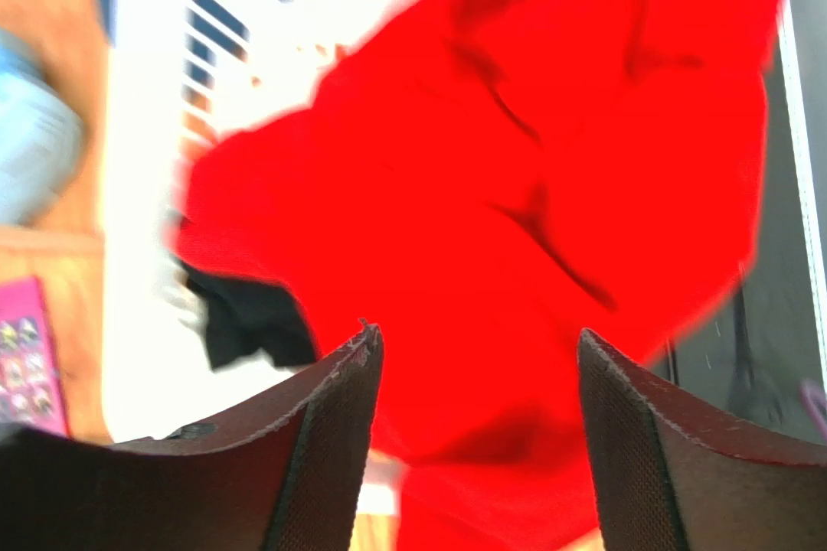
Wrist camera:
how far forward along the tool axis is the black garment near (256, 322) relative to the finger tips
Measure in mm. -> 117 millimeters along the approach axis.
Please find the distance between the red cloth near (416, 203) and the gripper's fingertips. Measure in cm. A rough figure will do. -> About 14 centimeters.
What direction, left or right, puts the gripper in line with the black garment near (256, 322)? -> I'd say left.
